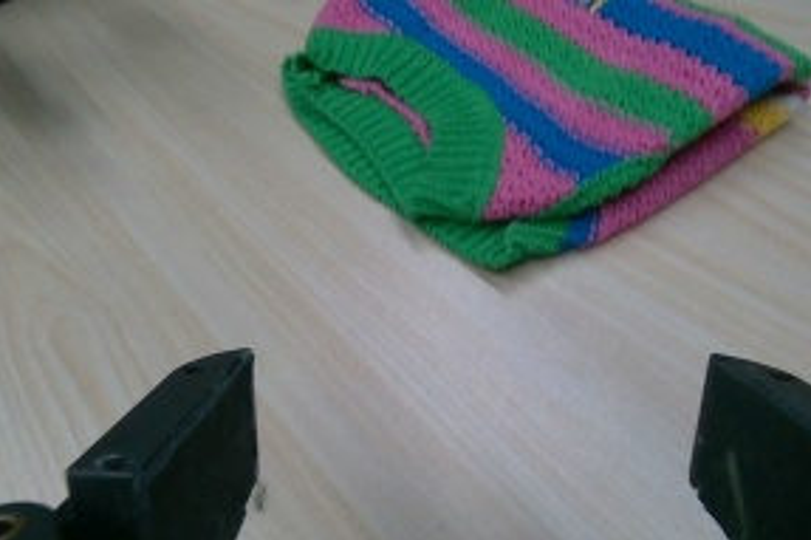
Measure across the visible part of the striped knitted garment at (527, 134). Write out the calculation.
Actual size ≈ 15.7 cm
Edges: (312, 134), (767, 134)
Size in the image = 767 - 312 = 455 px
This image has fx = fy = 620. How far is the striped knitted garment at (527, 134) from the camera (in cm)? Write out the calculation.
Distance = focal length · actual size / size in the image = 620 · 15.7 / 455 = 21.4 cm
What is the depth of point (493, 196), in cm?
18.3
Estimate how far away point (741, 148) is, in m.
0.195
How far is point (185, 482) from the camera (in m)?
0.071
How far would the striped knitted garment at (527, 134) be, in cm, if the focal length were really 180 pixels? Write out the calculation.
Distance = focal length · actual size / size in the image = 180 · 15.7 / 455 = 6.2 cm
